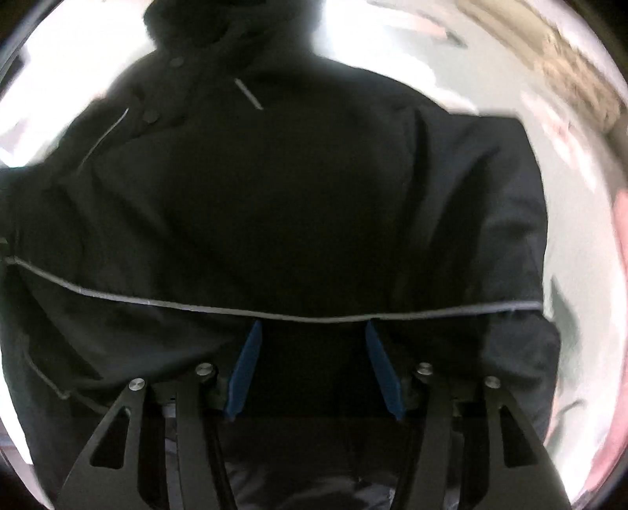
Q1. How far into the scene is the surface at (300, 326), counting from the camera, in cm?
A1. 12 cm

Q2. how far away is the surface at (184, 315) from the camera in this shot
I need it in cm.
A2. 11 cm

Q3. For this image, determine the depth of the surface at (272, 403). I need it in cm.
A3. 10 cm

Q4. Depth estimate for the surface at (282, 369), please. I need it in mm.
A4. 109 mm

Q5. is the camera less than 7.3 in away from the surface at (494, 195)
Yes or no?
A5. yes

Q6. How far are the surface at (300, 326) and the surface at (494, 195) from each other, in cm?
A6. 13 cm

